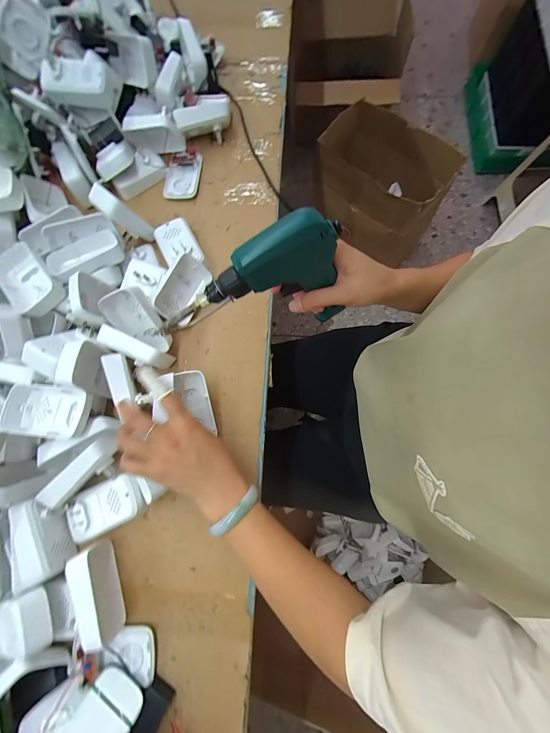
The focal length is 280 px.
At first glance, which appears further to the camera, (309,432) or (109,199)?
(309,432)

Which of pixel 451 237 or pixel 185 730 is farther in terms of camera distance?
pixel 451 237

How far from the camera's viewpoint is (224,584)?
0.333 metres

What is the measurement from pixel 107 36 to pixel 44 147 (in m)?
0.201

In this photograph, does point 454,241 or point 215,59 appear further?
point 454,241

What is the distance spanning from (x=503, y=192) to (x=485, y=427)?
1.469 m

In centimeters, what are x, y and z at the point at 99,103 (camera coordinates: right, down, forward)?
(-26.6, -39.9, 42.3)

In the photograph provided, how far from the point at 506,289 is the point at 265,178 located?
408 millimetres

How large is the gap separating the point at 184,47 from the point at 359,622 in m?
0.839

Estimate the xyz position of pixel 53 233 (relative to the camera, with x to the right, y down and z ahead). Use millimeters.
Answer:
(-317, -192, 399)

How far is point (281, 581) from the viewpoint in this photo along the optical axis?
26.3 cm

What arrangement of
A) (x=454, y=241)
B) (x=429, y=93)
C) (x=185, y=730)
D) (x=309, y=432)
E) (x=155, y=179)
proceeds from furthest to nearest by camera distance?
(x=429, y=93) → (x=454, y=241) → (x=309, y=432) → (x=155, y=179) → (x=185, y=730)

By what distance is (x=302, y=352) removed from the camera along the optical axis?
24.74 inches

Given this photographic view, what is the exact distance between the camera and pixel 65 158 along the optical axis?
41.5 centimetres

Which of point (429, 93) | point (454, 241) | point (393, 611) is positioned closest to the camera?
point (393, 611)

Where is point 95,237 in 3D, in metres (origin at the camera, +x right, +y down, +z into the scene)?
(-0.265, -0.190, 0.411)

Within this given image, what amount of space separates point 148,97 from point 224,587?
2.510ft

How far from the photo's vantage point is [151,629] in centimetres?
32.2

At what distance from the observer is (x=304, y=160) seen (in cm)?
121.2

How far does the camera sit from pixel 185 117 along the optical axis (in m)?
0.448

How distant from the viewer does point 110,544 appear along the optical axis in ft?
1.146

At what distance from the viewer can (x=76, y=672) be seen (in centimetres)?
30.9

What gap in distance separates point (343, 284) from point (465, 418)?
166 mm
